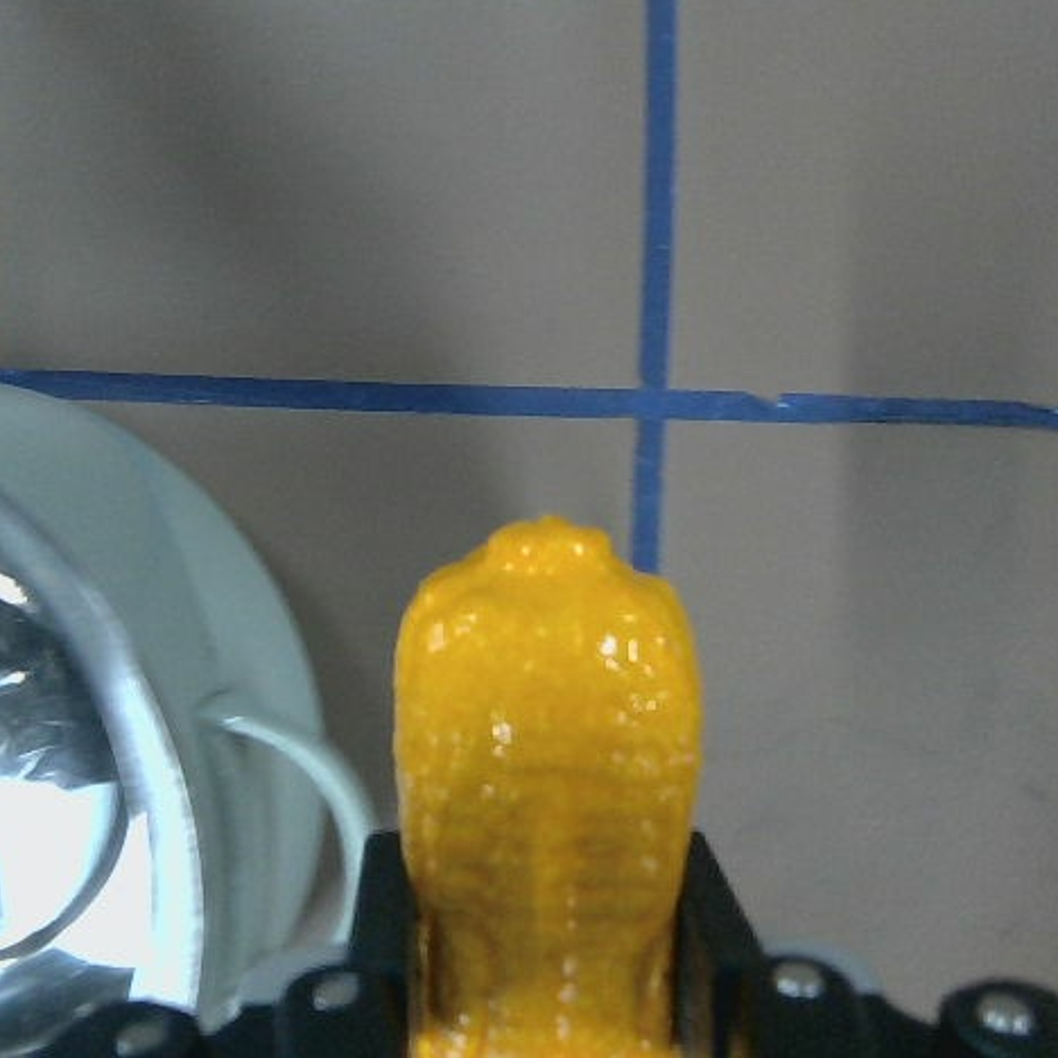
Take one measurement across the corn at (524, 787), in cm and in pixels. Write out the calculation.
Physical span ~ 4.0 cm
Opposite edges: (399, 787), (695, 787)
Span in the image = 695 - 399 = 296 px
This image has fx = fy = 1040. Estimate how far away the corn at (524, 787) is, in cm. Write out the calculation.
Depth = focal length * physical span / span in the image = 1040 * 4.0 / 296 = 14.1 cm
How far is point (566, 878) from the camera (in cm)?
13.6
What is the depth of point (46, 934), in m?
0.33
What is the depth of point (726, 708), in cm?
34.9
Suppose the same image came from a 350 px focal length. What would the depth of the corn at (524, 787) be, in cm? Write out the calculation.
Depth = focal length * physical span / span in the image = 350 * 4.0 / 296 = 4.7 cm
